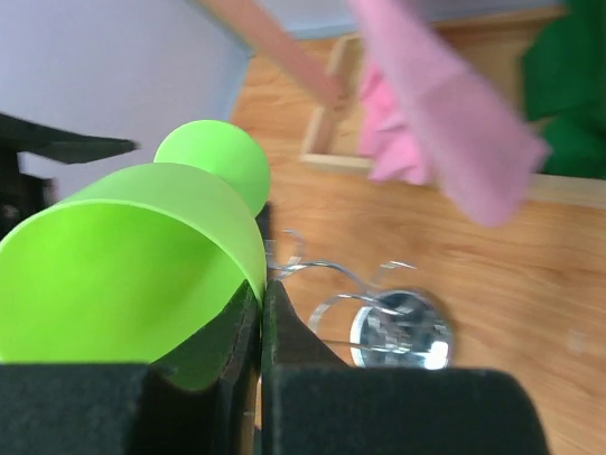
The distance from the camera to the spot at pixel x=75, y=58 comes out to 76.5 cm.
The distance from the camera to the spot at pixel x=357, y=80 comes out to 77.4 cm.
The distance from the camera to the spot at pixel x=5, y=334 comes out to 12.6 cm.
